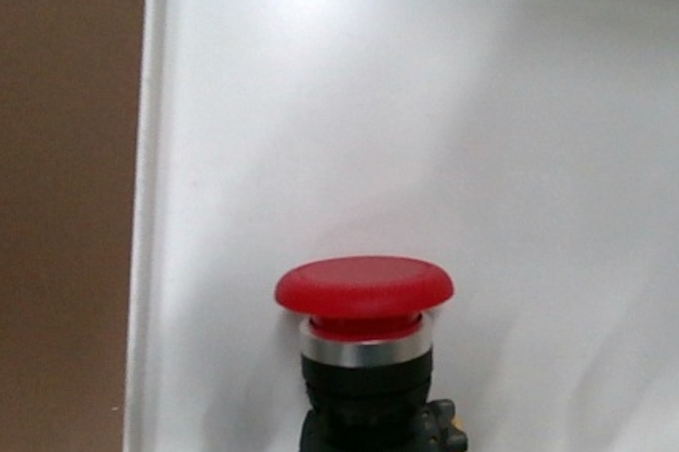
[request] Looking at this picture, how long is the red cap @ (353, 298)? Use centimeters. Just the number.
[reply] 5.5
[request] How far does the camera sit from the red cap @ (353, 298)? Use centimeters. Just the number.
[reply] 18.6
